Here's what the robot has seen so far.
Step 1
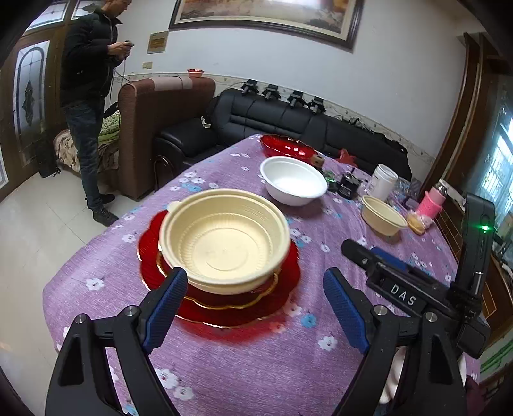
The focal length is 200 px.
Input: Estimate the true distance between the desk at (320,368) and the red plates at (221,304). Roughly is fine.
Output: Roughly 14 centimetres in a straight line.
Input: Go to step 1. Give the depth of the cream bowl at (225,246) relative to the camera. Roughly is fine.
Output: Depth: 25 centimetres.
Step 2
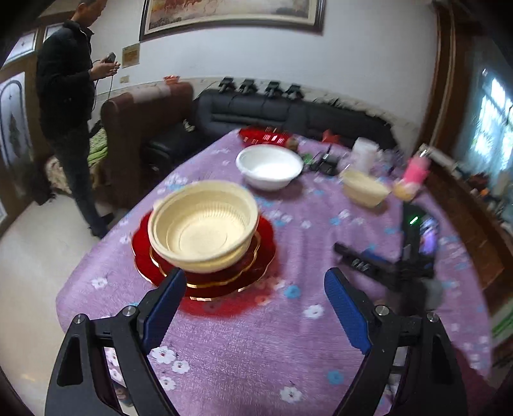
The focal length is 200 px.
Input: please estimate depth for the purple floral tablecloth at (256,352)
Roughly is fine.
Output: Approximately 18 centimetres.
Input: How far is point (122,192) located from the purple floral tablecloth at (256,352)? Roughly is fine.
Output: roughly 153 centimetres
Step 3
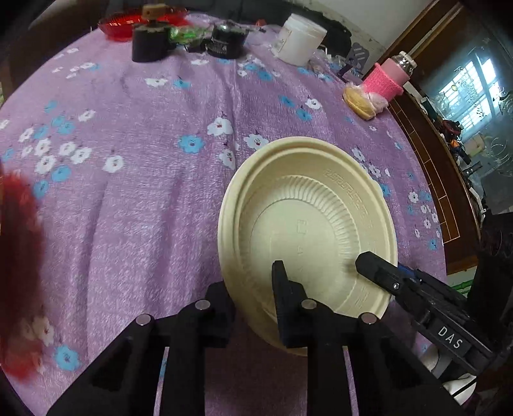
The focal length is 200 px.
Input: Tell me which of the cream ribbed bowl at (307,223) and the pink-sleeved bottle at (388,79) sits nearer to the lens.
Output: Going with the cream ribbed bowl.
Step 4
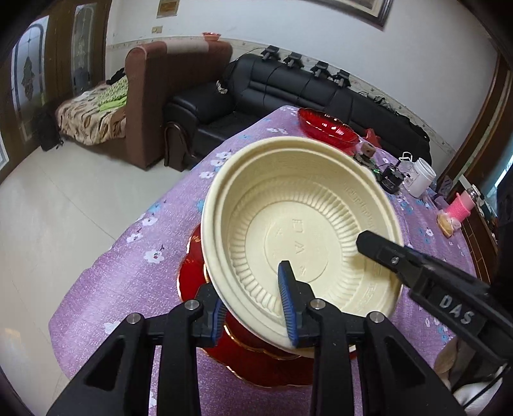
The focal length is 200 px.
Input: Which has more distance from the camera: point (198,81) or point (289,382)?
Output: Point (198,81), by depth.
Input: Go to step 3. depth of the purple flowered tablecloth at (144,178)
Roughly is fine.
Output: Around 13 centimetres.
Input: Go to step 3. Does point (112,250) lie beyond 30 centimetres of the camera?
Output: No
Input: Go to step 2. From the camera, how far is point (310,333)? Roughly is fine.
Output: Around 21 centimetres.
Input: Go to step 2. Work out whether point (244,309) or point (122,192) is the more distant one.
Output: It's point (122,192).
